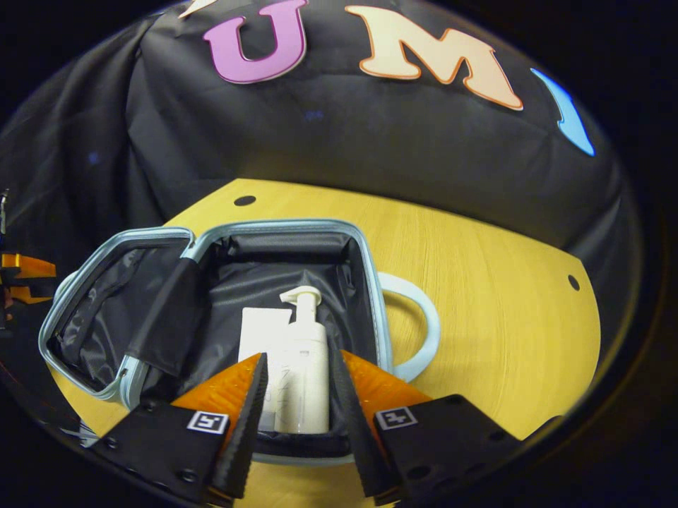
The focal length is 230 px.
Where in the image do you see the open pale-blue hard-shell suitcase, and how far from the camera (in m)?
(278, 233), 0.324 m

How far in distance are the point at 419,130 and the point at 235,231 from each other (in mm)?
434

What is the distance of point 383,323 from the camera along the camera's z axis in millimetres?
200

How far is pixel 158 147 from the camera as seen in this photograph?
528 mm

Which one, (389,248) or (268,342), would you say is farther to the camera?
(389,248)

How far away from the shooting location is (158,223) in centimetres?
70.2

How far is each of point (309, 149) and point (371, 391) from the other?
55.7 cm

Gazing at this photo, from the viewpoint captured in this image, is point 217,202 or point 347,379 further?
point 217,202

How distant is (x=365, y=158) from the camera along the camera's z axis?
19.08 inches

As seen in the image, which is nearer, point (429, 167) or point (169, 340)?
point (169, 340)

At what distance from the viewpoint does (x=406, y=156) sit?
453 mm

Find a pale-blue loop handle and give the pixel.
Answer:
(423, 324)

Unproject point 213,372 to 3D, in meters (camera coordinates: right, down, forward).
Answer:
(-0.134, 0.152, 0.191)

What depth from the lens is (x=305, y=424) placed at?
12.3cm

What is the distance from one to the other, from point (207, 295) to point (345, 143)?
1.495ft

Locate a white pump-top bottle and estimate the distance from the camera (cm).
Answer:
[305, 374], 16.0 cm

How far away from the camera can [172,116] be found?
0.442m

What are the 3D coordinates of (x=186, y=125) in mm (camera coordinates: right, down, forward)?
(-447, -470, 473)

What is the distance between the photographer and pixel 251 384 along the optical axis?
0.091 meters

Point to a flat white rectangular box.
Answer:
(260,339)

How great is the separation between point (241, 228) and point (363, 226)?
0.242 meters

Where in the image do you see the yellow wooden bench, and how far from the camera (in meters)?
(483,296), 0.318 meters
